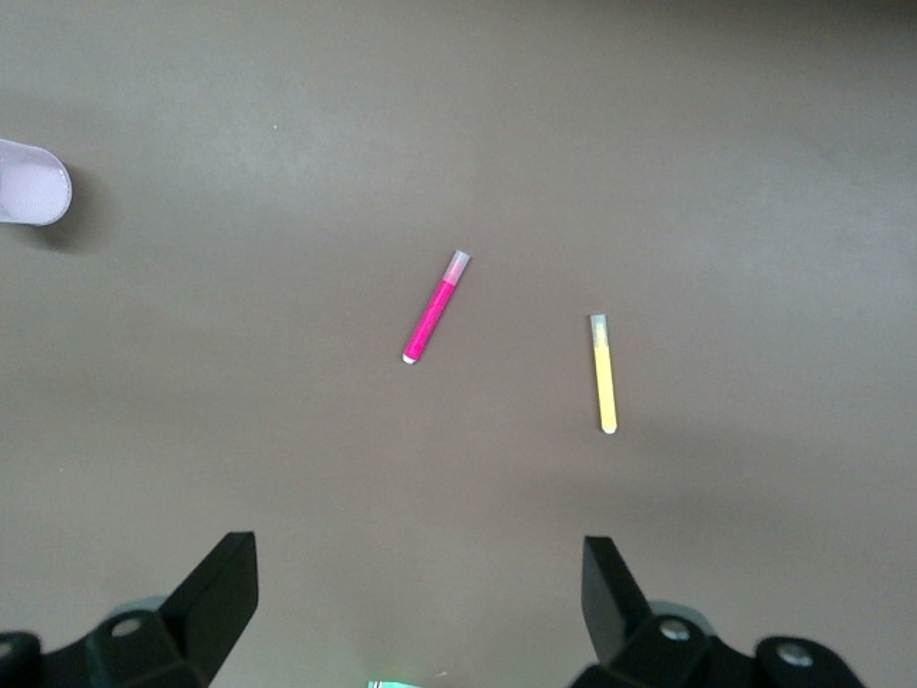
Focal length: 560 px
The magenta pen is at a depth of 59.5 centimetres.
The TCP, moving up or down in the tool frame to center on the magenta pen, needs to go 6.1 centimetres up.
